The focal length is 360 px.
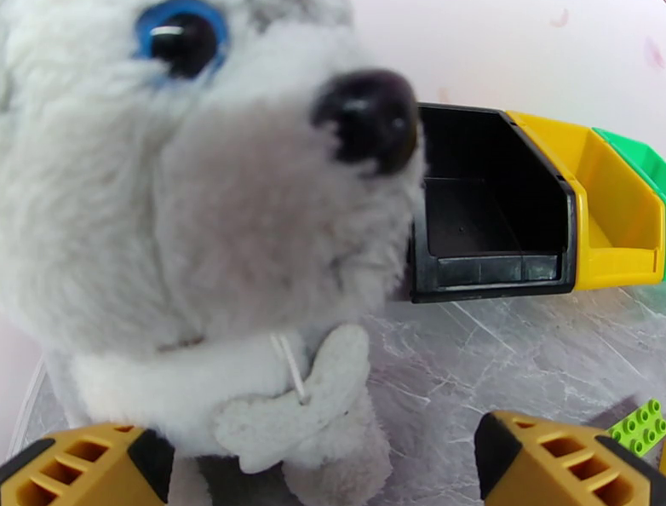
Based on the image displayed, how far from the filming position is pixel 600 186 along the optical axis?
281mm

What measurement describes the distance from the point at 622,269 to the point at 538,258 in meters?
0.089

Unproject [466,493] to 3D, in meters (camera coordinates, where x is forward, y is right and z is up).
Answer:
(0.142, 0.070, -0.124)

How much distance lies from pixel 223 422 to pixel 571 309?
0.830 ft

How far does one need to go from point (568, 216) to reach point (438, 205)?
13.2 cm

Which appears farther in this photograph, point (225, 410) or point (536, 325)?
point (536, 325)

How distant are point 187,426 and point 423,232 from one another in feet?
0.521

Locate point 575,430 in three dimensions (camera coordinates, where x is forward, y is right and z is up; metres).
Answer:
(0.065, 0.062, -0.044)

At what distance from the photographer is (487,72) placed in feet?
1.186

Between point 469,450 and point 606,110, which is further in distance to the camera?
point 606,110

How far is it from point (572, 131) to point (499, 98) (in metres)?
0.121

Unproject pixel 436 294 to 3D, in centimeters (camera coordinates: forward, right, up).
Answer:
(20.2, 6.0, -2.4)

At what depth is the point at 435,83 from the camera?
383mm

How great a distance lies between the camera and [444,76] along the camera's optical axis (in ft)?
1.228

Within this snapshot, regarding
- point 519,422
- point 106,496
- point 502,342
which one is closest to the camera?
point 106,496

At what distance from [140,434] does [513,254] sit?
0.212m

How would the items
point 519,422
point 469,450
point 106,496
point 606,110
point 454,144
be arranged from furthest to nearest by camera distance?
point 606,110 > point 454,144 > point 469,450 > point 519,422 > point 106,496

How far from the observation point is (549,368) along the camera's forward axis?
0.625ft

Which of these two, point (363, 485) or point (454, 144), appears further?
point (454, 144)

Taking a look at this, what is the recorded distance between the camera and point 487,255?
20.2cm

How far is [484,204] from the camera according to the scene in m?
0.312

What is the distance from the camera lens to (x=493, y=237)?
27.9cm

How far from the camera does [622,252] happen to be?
0.655ft
